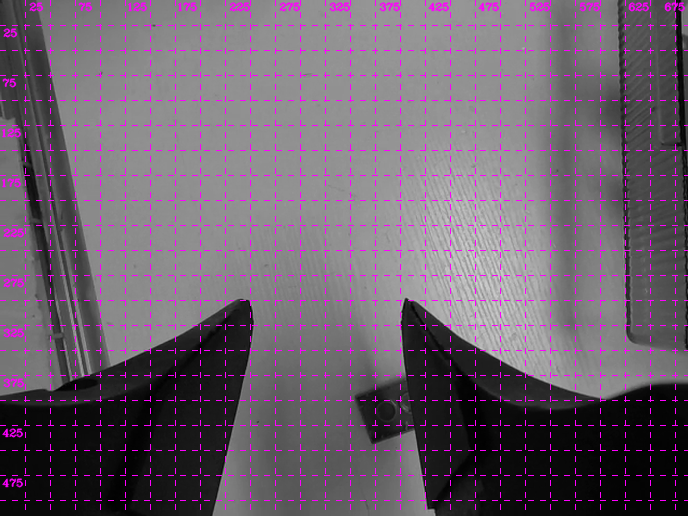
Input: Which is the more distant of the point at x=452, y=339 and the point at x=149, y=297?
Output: point at x=149, y=297
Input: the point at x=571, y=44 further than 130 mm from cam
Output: Yes
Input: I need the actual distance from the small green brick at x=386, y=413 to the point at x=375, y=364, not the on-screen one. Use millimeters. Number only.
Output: 31
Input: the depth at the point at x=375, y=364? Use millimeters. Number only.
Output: 280
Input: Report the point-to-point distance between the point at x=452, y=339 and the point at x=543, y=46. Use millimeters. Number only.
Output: 271
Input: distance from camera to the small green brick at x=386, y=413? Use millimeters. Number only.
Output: 270
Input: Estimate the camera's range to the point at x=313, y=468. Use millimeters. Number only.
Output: 278
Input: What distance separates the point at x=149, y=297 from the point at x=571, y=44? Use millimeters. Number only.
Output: 347
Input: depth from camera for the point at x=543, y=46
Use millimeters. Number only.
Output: 288
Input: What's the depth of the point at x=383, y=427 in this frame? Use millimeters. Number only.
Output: 269
